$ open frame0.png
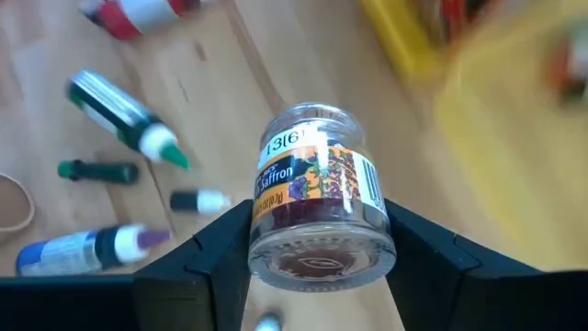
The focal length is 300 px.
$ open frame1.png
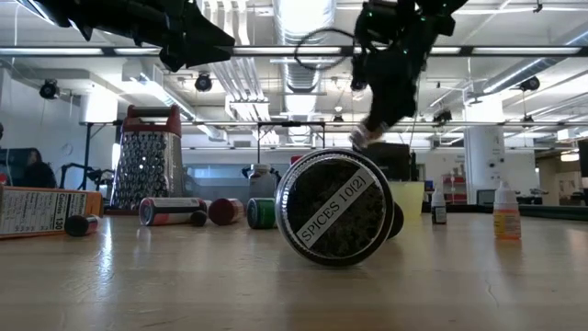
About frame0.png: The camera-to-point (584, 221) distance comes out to 8.8 inches.
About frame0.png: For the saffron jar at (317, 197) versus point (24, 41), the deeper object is point (24, 41).
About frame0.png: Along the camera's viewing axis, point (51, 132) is 10.8 inches out.
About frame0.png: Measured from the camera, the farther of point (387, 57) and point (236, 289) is point (387, 57).
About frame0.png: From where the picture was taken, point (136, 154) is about 10.5 inches away.
